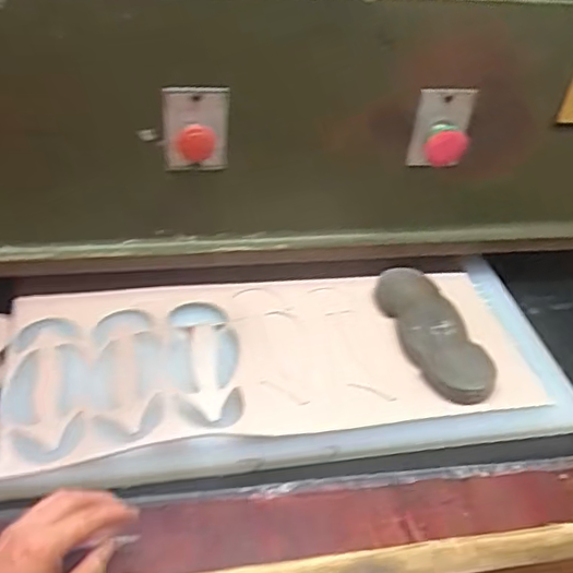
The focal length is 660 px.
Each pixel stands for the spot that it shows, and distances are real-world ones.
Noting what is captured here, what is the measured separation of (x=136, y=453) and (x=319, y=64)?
0.419 metres

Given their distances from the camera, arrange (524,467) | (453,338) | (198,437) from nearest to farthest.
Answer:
(198,437) < (524,467) < (453,338)

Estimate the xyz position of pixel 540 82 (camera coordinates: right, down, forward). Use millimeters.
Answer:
(278, -223, 726)

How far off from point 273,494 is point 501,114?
0.484m

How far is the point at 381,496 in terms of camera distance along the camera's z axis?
0.629 meters

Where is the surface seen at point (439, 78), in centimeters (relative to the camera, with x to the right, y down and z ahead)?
(16.1, -22.0, 70.1)

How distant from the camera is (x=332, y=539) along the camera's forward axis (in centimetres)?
60.0

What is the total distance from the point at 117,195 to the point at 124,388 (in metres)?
0.214

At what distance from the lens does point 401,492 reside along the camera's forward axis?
2.074 feet

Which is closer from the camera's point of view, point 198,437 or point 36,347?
point 198,437

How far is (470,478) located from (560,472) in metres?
0.101

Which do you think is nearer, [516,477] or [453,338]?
[516,477]

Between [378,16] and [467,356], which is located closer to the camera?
[378,16]

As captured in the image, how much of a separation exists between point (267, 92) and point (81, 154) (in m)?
0.204

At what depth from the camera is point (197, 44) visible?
2.060ft

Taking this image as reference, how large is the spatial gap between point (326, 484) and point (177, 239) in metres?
0.319

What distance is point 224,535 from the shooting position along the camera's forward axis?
1.928ft

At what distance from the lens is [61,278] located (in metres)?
0.744

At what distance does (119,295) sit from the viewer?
2.542 ft

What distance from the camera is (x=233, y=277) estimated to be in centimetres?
79.5

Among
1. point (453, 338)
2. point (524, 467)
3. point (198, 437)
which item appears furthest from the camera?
point (453, 338)

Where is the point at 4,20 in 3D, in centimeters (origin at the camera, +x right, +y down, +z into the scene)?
(-24.7, -23.3, 58.2)

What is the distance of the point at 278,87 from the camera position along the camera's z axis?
2.279 ft
